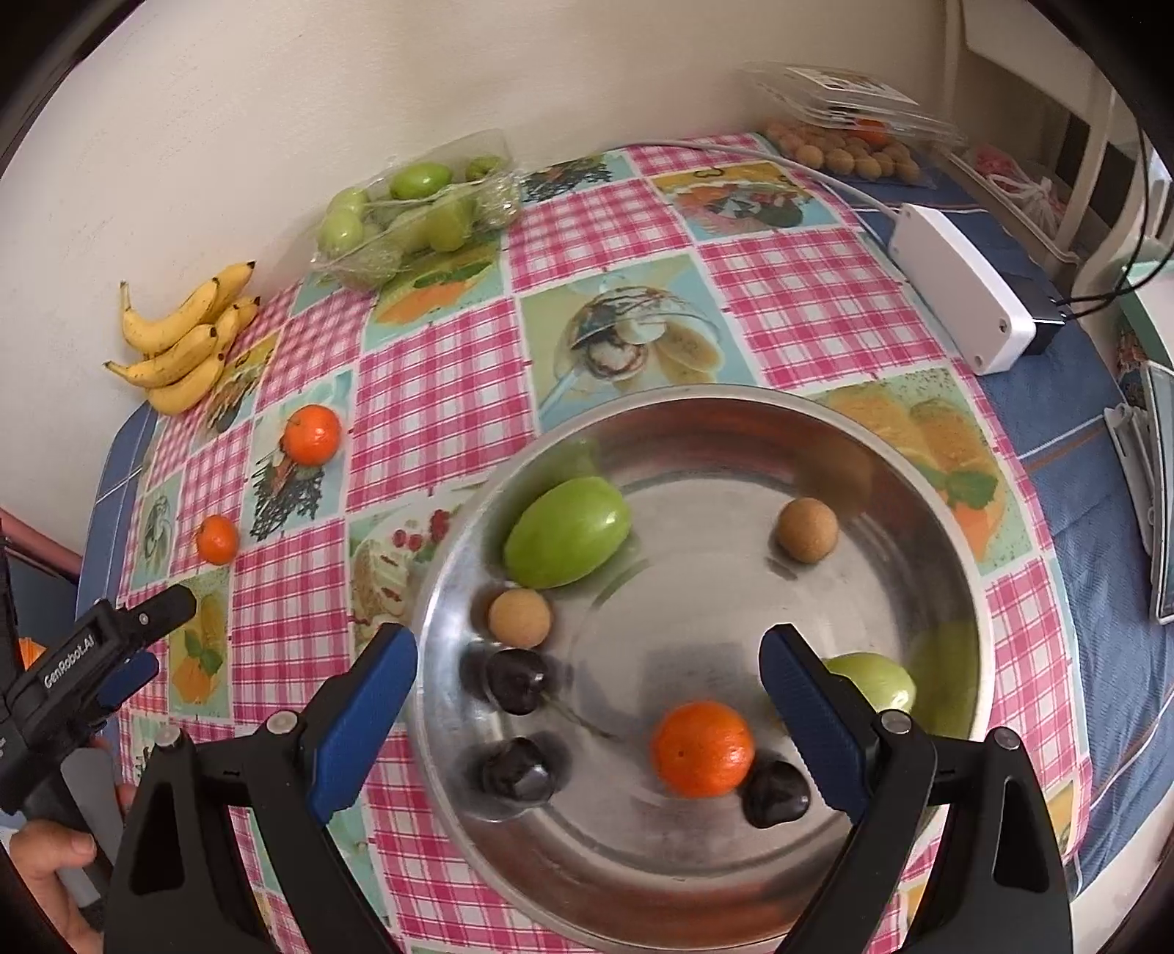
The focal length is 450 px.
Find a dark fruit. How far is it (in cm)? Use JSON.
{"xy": [776, 793], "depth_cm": 12.8}
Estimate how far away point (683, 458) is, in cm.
19.7
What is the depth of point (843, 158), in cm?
25.3
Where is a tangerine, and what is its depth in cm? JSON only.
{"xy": [703, 746], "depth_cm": 13.3}
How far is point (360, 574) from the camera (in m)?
0.226
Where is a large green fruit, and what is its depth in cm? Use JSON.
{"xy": [580, 521], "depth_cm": 17.4}
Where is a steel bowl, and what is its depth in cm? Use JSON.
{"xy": [621, 866], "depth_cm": 14.4}
